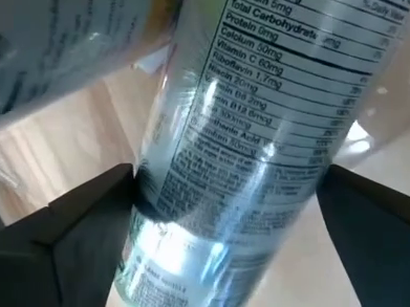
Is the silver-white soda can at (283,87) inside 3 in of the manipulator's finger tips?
yes
